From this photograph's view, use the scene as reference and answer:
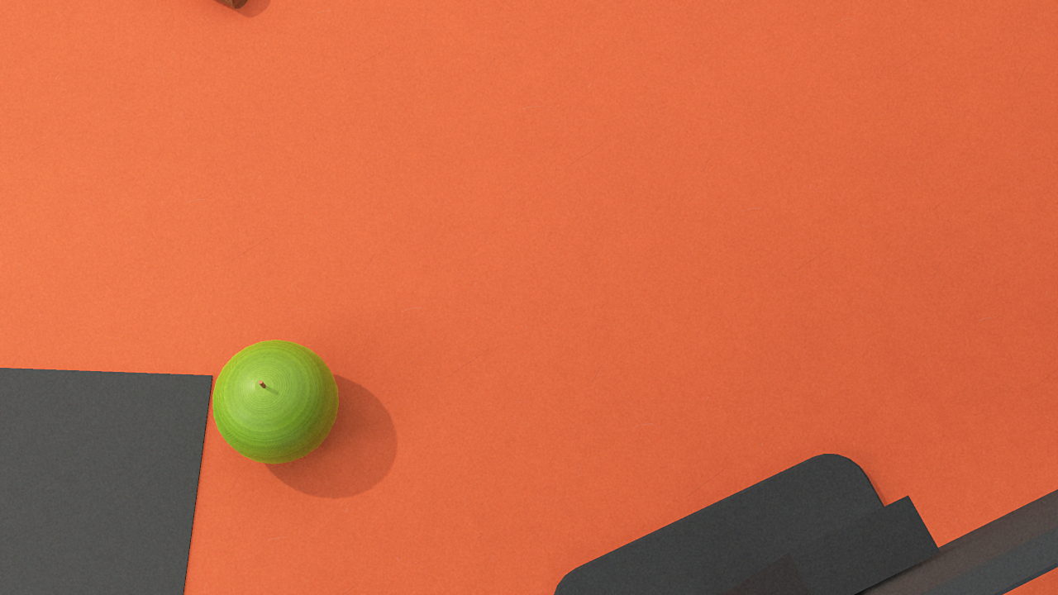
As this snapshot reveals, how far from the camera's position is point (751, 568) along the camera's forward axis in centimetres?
73.0

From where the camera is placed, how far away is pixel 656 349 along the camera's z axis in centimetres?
78.8

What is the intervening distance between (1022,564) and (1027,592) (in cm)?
51.7

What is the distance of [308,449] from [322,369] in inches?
1.96

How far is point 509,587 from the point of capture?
0.736 metres

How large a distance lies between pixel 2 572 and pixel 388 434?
0.255m

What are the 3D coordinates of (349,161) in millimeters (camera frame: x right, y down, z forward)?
(-128, -97, 835)

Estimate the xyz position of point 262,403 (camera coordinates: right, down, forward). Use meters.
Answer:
(-0.160, 0.064, 0.703)

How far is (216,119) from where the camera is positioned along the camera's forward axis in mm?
847

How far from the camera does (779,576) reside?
1.626 ft

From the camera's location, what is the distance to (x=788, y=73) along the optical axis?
0.859 meters

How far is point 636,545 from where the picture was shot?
734 mm

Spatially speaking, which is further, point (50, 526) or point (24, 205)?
point (24, 205)

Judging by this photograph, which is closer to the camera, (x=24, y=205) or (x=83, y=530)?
(x=83, y=530)

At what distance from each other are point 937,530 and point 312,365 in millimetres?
408

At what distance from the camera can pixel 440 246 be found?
81.3cm

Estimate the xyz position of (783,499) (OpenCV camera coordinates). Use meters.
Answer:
(0.161, 0.128, 0.744)

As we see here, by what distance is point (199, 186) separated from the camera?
0.829 m

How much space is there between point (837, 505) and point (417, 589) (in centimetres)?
27.0

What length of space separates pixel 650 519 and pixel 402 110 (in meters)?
0.339
